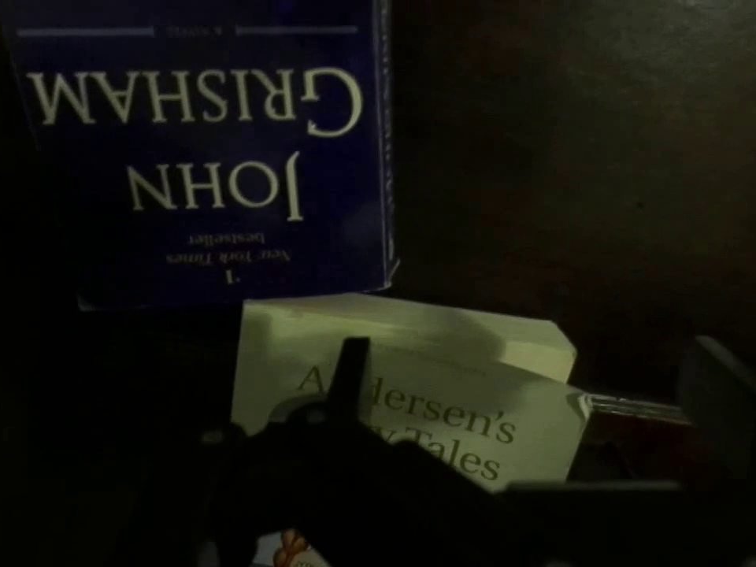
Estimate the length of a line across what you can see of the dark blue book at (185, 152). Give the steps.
Physical size ≈ 10.7 cm
Edge pixels: (42, 155), (391, 148)
Apparent size = √((391 - 42)² + (155 - 148)²) = 349 px
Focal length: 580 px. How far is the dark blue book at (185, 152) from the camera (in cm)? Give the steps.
Depth = focal length × physical size / apparent size = 580 × 10.7 / 349 = 17.8 cm
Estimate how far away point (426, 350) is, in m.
0.204
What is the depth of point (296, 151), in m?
0.183
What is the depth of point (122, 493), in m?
0.265
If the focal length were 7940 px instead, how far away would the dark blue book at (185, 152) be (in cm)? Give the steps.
Depth = focal length × physical size / apparent size = 7940 × 10.7 / 349 = 243.4 cm
